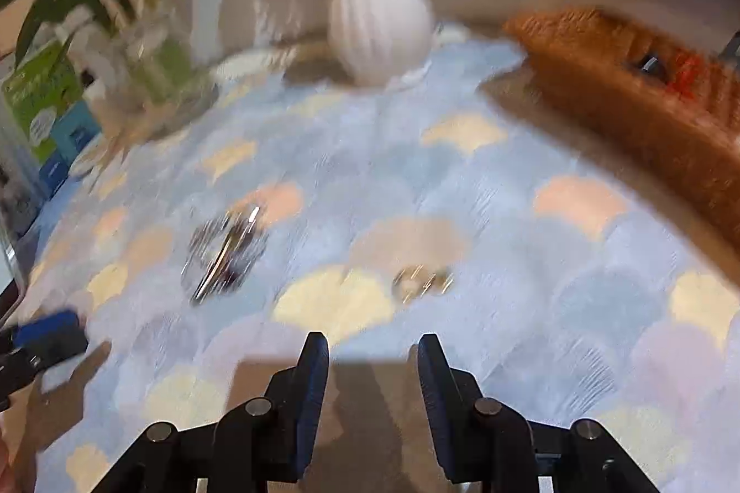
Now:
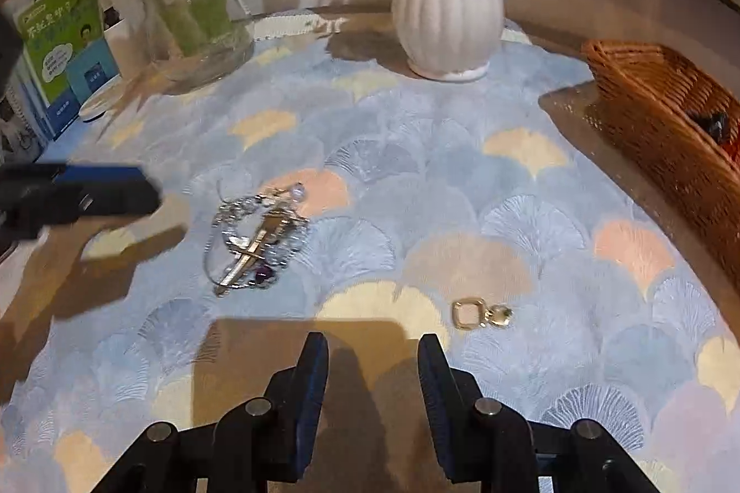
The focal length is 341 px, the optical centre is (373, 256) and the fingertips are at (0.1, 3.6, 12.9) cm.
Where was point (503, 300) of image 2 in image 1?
[443, 269]
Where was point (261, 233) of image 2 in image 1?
[226, 248]
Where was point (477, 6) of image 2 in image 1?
[403, 13]
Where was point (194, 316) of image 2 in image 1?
[175, 327]
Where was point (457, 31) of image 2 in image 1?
[387, 40]
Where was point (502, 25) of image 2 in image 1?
[434, 27]
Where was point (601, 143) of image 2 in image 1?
[539, 115]
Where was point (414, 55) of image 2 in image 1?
[353, 71]
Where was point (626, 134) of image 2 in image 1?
[564, 99]
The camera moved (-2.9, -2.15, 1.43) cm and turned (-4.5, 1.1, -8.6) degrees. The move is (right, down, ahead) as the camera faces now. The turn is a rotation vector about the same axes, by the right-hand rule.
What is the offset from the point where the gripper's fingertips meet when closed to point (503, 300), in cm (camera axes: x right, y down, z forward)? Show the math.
Same point in image 1: (443, 269)
Lens distortion: too large to triangulate
Estimated depth ~ 14.4 cm
Right of the camera ~ 5.8 cm
Down from the camera ~ 2.0 cm
From the fingertips = (right, down, depth) - fingertips = (5.8, 2.0, 14.4) - (0.1, 3.6, 12.9) = (5.7, -1.6, 1.5) cm
Between the fingers? no
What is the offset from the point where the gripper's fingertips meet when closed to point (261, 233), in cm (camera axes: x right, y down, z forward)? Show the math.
Same point in image 1: (226, 248)
Lens distortion: too large to triangulate
Estimated depth ~ 17.6 cm
Right of the camera ~ -6.0 cm
Down from the camera ~ -1.2 cm
From the fingertips = (right, down, depth) - fingertips = (-6.0, -1.2, 17.6) - (0.1, 3.6, 12.9) = (-6.1, -4.8, 4.7) cm
Between the fingers? no
